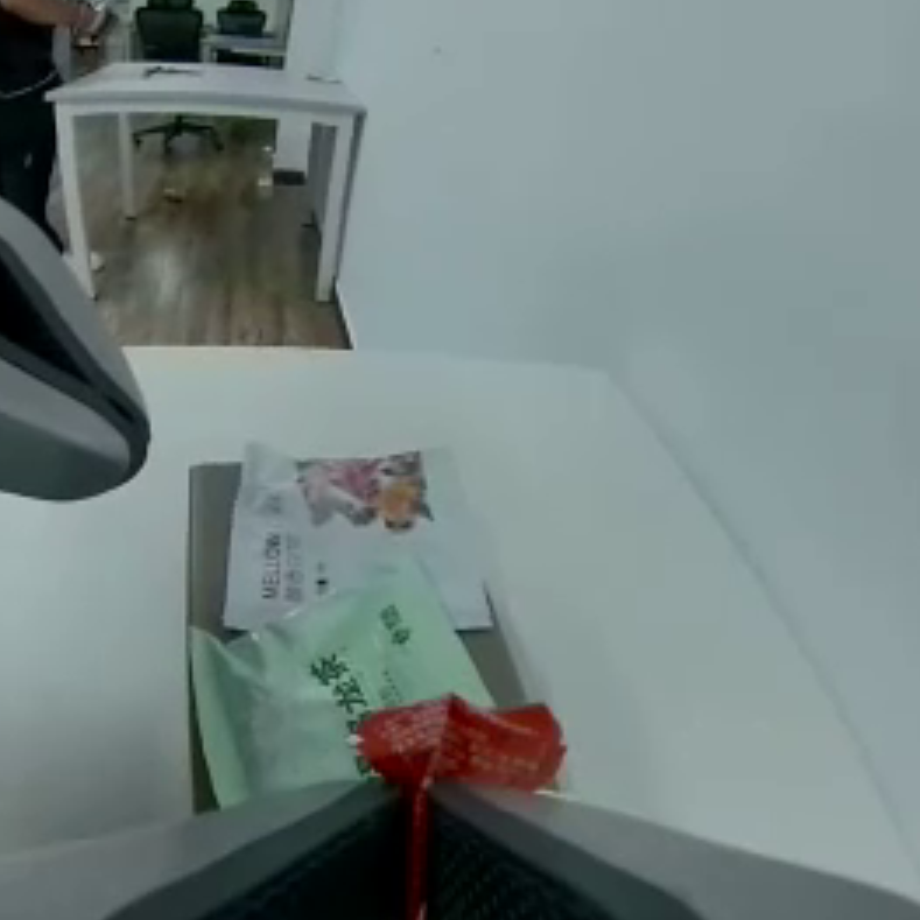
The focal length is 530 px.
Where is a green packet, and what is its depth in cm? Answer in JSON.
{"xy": [316, 680], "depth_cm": 16.2}
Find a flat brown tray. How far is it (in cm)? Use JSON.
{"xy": [201, 550], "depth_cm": 19.1}
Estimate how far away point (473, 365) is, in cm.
46.2
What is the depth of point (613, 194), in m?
0.487
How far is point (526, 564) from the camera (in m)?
0.322
